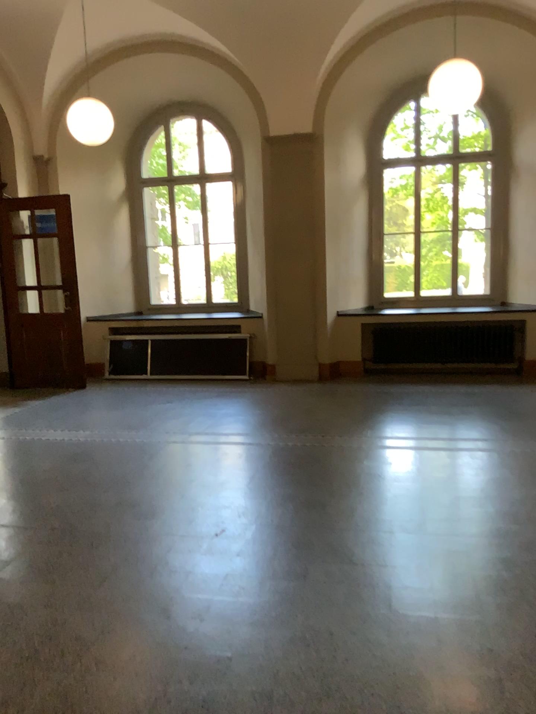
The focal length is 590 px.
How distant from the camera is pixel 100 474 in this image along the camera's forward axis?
14.8ft

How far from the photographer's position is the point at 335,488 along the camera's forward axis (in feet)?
13.4

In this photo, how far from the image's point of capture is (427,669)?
2201mm

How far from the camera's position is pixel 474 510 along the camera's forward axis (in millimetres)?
3623

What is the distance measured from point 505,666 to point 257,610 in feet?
3.36

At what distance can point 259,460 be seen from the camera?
4.73m

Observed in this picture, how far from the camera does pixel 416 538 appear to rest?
3.28 meters

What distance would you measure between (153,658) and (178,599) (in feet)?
1.40

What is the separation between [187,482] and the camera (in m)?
4.28

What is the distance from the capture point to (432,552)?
10.2ft

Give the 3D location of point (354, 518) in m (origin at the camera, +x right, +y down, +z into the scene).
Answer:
(0.53, 1.02, 3.56)

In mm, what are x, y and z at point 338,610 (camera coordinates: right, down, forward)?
(312, 1151, 2600)

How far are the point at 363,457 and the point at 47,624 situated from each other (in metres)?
2.73

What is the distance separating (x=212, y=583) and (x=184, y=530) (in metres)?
0.66

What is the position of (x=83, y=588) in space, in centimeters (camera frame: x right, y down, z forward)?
(-89, 116, 287)

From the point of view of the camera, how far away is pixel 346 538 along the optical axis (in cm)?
330
